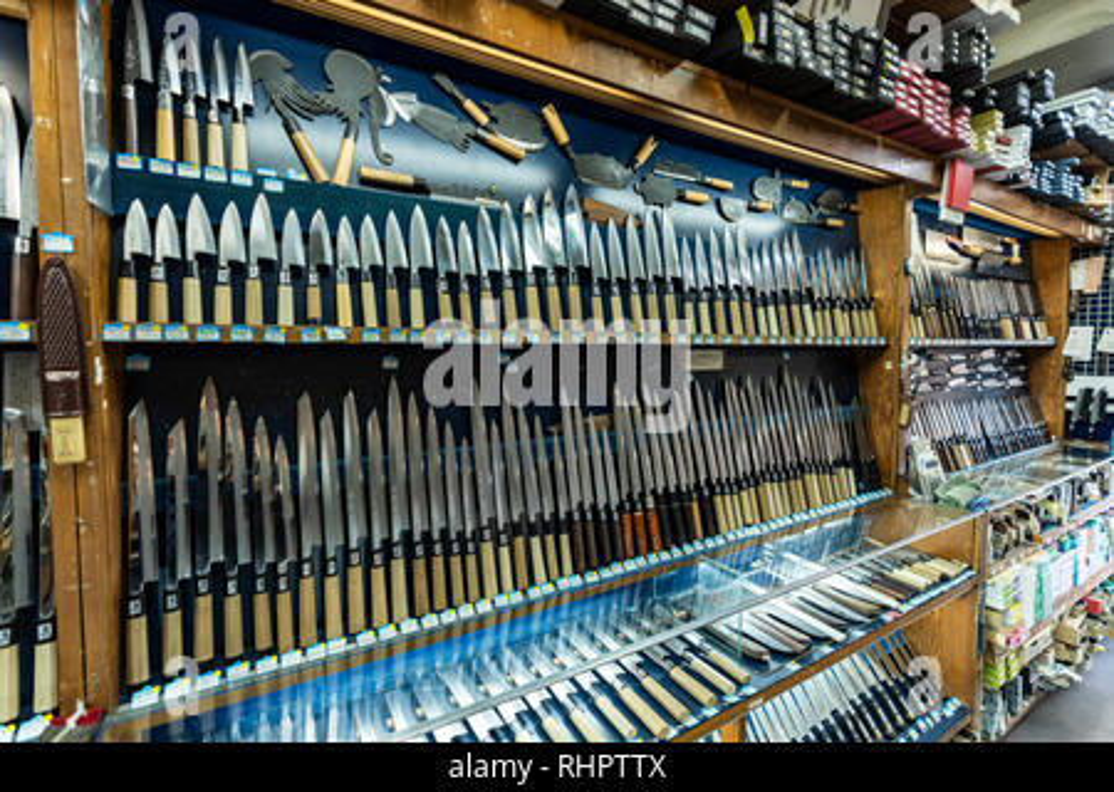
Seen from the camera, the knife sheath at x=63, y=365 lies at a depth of 0.9 metres.
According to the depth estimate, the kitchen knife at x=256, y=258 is 1.1 metres from the camera.
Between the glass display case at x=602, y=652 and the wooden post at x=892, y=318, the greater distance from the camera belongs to the wooden post.
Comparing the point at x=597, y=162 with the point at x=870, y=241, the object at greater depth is the point at x=870, y=241.
